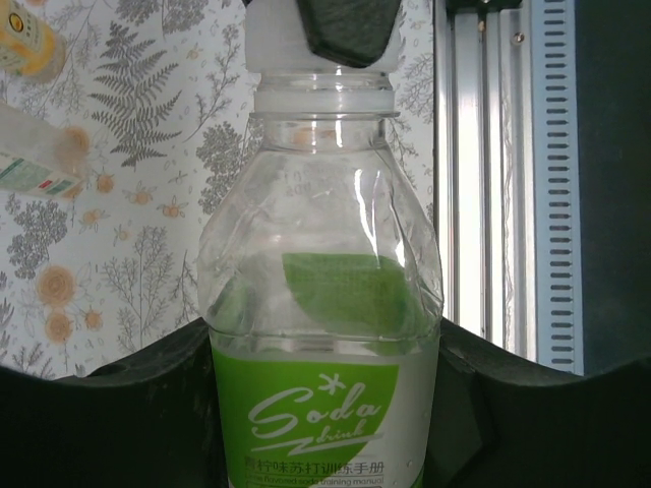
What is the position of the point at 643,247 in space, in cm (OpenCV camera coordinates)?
(29.3, 0.2, 35.9)

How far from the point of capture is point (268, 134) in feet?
0.307

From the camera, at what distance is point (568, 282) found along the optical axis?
363 mm

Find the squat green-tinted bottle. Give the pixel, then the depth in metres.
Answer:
(319, 295), 0.085 metres

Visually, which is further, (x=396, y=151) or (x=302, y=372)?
(x=396, y=151)

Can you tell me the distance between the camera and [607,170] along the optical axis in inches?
14.41

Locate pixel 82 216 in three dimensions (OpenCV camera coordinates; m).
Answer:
(-0.246, -0.030, 0.408)

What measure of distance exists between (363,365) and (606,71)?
1.417ft

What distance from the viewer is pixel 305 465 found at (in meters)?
0.089

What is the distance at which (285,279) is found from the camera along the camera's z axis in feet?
0.285

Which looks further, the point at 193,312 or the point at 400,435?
the point at 193,312

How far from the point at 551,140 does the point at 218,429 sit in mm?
393

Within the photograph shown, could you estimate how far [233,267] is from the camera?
0.297ft

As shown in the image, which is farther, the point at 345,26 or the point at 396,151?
the point at 396,151

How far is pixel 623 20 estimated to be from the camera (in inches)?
14.70

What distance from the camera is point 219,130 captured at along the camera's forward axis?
401 mm

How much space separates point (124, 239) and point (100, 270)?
0.134 ft

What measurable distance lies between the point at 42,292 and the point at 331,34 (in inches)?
17.87
